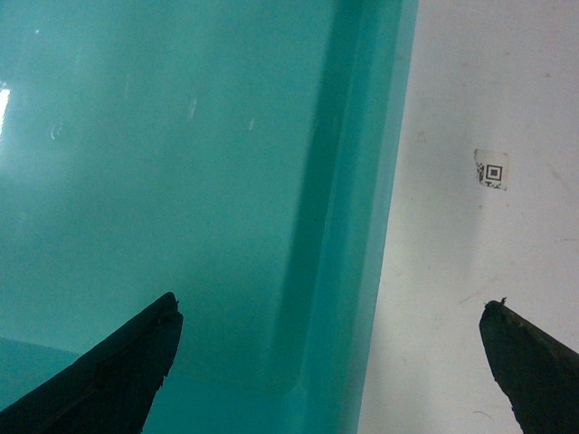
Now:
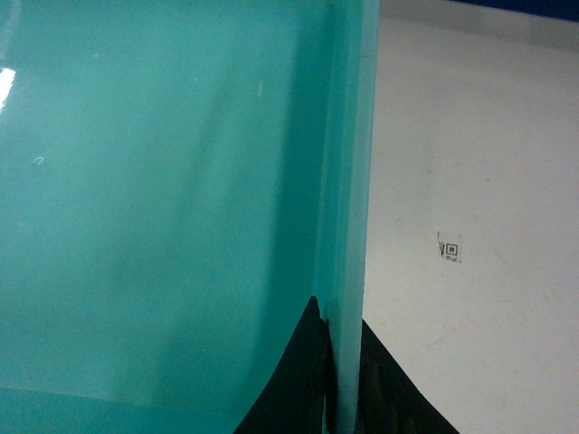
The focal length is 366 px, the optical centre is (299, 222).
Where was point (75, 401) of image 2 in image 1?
out of view
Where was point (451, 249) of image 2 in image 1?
[494, 172]
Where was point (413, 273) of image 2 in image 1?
[441, 206]
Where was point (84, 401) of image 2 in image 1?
out of view
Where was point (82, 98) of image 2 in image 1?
out of view
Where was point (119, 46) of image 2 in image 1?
out of view
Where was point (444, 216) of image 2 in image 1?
[484, 128]
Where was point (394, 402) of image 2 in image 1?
on the gripper
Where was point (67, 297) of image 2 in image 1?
out of view
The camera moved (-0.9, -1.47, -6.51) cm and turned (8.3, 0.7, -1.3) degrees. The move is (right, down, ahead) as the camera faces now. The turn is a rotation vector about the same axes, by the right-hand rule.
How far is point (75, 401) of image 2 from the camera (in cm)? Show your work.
Match in image 1: out of view, so can't triangulate
Estimated depth ≈ 16.1 cm
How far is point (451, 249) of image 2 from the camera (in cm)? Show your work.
Match in image 1: (494, 172)
Lens distortion: small
With the camera's turn undone = (494, 172) rotated by (-8.3, -0.7, 1.3) degrees = (487, 230)
Shift in x = 487 - 451 = 36 px
Pixels from centre = 487 - 299 = 188 px
Depth = (focal length · move right - pixels from centre · move ahead) / shift = (366 · (-0.9) - 188 · (-6.51)) / 36 = (-329.4 - (-1223.88)) / 36 = 894.48 / 36 = 24.8 cm
